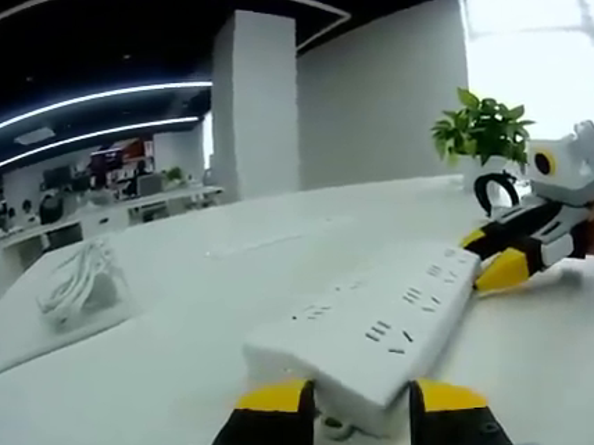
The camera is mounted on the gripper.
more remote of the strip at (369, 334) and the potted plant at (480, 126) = potted plant
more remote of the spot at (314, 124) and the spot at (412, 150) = spot at (314, 124)
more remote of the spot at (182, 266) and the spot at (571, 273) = spot at (182, 266)
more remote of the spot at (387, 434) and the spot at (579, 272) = spot at (579, 272)
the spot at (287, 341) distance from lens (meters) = 0.116
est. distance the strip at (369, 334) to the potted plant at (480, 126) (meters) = 0.889
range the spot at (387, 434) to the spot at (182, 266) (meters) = 0.337
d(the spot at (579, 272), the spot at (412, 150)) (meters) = 2.541
